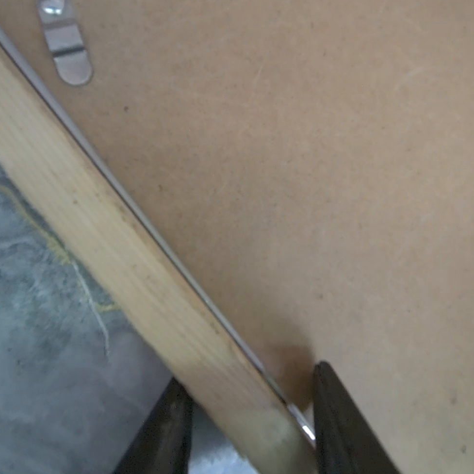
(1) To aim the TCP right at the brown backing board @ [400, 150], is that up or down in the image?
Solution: Should be up.
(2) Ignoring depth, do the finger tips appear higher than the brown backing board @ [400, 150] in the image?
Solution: No.
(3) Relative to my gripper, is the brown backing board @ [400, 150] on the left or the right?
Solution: That's right.
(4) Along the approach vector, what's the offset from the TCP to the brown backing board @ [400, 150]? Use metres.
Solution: 0.04 m ahead.
